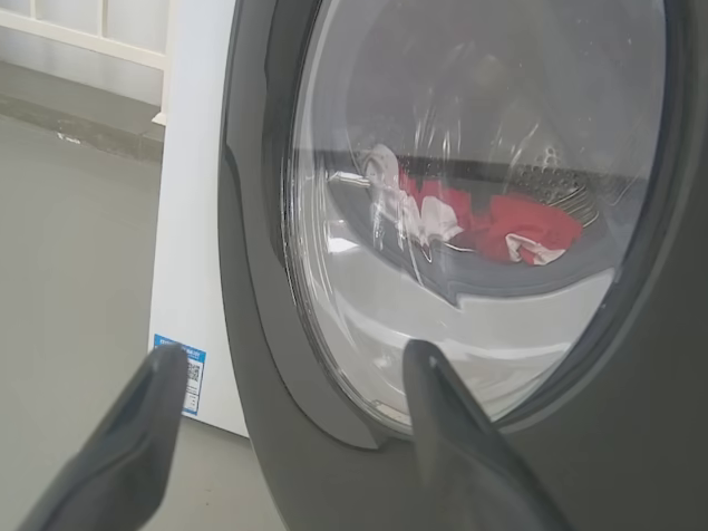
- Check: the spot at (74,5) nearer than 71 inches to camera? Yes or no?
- Yes.
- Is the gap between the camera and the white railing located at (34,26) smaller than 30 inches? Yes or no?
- No.
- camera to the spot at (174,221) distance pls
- About 21.6 inches.
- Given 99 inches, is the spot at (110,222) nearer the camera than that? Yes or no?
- Yes.
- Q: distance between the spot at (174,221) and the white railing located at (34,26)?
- About 46.2 inches.
